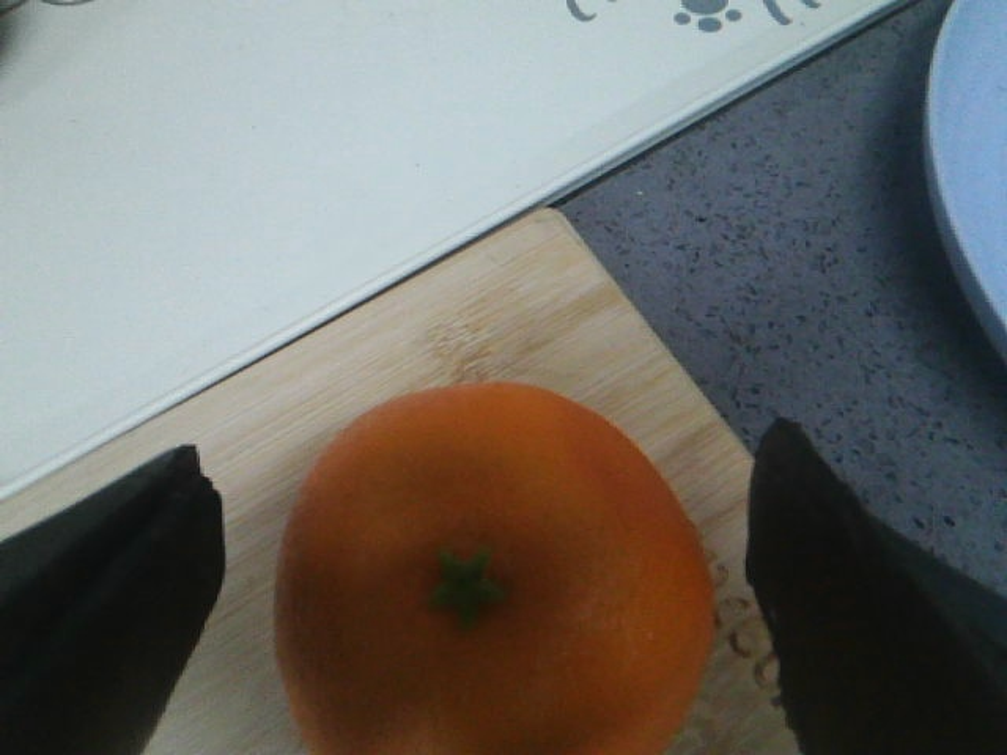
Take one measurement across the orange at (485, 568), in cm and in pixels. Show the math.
Actual span ≈ 7.2 cm
Edges: (279, 568), (705, 568)
Span in pixels = 705 - 279 = 426 px
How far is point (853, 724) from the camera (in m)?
0.080
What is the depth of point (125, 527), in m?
0.081
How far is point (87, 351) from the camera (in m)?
0.207
